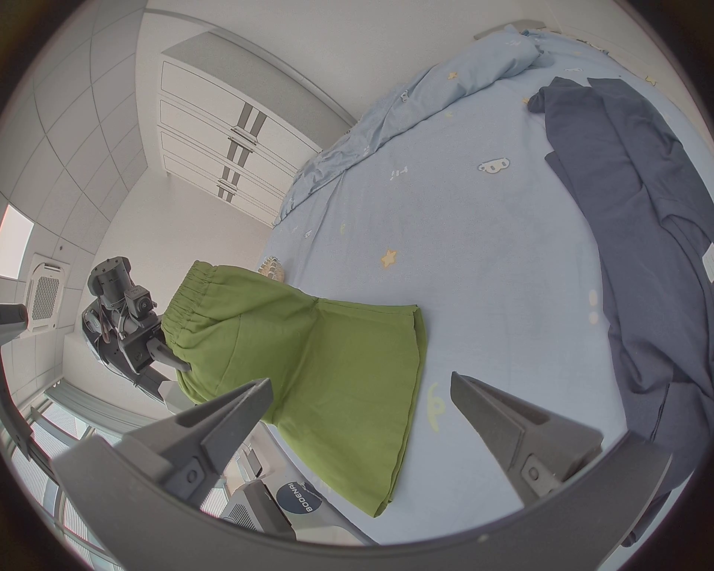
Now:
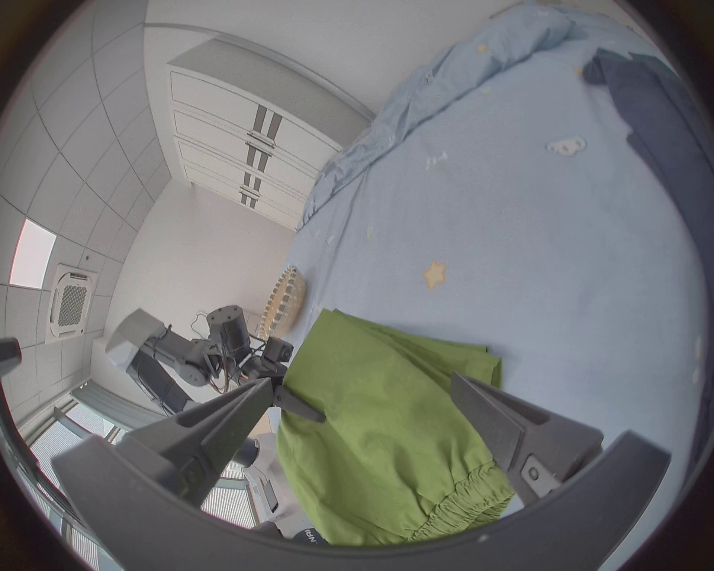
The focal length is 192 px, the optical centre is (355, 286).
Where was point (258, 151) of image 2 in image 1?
[239, 146]
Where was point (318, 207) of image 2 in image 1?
[296, 205]
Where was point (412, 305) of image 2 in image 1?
[372, 281]
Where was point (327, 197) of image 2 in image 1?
[305, 195]
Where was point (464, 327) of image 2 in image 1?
[406, 292]
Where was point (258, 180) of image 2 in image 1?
[237, 174]
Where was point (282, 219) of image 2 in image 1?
[258, 215]
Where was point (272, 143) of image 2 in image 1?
[254, 140]
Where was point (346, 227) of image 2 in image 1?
[322, 224]
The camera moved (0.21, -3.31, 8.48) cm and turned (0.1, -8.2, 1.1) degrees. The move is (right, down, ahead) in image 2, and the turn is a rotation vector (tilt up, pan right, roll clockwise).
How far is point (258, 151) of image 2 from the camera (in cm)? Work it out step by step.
In image 1: (239, 146)
Lens distortion: too large to triangulate
Depth by eye ≈ 127.2 cm
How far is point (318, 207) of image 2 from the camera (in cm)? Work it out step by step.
In image 1: (296, 205)
Lens distortion: small
With the camera's turn undone = (296, 205) rotated by (-0.1, 8.2, -1.1) degrees = (324, 209)
Shift in x = 324 − 318 = 6 px, too small to triangulate
Depth by eye ≈ 99.1 cm
